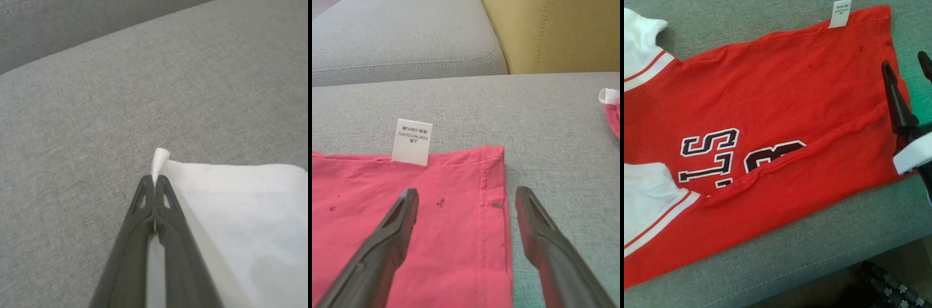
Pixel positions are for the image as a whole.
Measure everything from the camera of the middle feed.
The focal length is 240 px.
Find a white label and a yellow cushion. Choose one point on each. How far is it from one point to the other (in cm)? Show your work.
White label: pixel (413, 141), depth ≈ 18.1 cm
Yellow cushion: pixel (589, 19), depth ≈ 37.5 cm
Offset across the image ≈ 32.7 cm
Depth offset = 37.5 - 18.1 = 19.4 cm
Total distance = √(offset across the image² + depth offset²) = √(32.7² + 19.4²) = 38.0 cm
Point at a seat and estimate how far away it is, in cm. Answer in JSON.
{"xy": [583, 143], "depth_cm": 20.6}
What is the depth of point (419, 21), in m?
0.56
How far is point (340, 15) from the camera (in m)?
0.64
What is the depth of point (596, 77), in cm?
32.1
